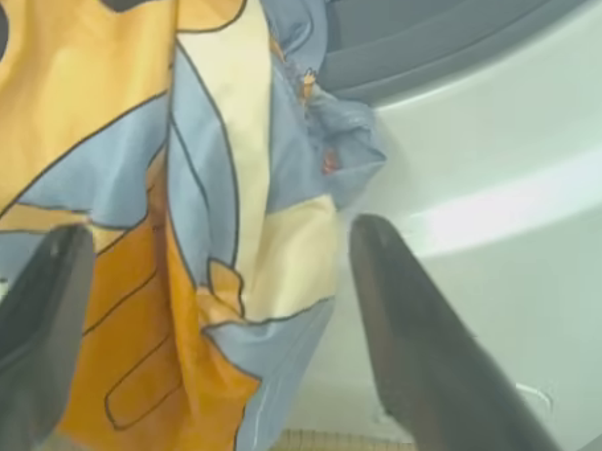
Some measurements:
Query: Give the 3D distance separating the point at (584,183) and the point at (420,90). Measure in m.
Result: It's about 0.075m.
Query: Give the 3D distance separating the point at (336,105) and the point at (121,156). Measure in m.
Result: It's about 0.083m.
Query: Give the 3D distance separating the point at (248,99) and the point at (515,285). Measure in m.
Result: It's about 0.170m.
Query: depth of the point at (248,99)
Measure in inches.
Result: Estimated at 7.9in.
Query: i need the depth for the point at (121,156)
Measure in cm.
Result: Roughly 18.6cm from the viewpoint.
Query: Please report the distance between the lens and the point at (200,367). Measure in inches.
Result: About 8.5in from the camera.
